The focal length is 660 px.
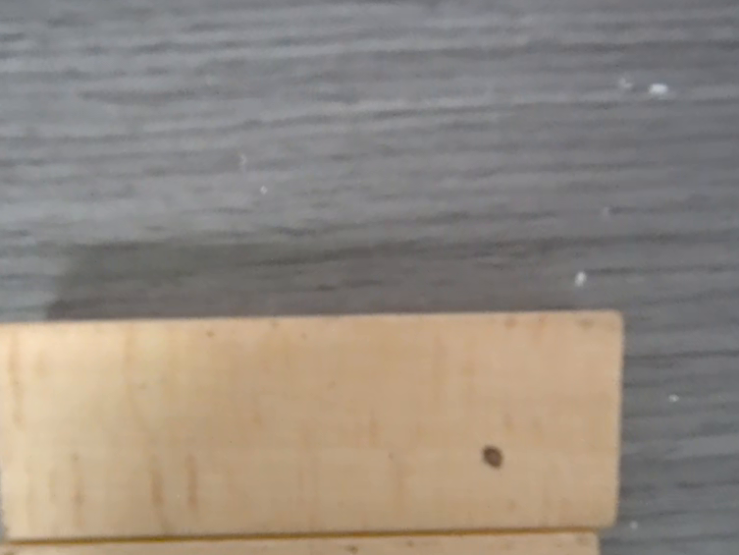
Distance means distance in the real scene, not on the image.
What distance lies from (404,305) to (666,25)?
1.86 inches

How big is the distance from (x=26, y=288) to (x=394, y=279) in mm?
50

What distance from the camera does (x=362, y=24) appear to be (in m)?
0.090

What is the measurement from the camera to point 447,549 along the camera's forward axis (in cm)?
7.5

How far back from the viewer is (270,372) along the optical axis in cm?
7.4

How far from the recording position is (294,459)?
74mm

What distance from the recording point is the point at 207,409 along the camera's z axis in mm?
74

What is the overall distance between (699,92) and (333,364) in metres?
0.059

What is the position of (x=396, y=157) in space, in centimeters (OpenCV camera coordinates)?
(0.3, -1.4, 9.0)

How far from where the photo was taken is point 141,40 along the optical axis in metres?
0.090

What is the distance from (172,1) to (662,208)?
6.9 cm

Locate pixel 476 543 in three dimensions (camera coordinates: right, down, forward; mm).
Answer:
(13, 30, 75)

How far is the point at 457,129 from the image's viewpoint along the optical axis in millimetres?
90

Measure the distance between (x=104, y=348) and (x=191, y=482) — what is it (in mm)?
17

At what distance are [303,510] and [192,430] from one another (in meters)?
0.015

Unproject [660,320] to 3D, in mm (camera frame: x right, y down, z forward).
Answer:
(39, 6, 90)

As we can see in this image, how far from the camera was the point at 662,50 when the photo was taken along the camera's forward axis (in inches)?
3.57

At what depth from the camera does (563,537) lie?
0.249 ft
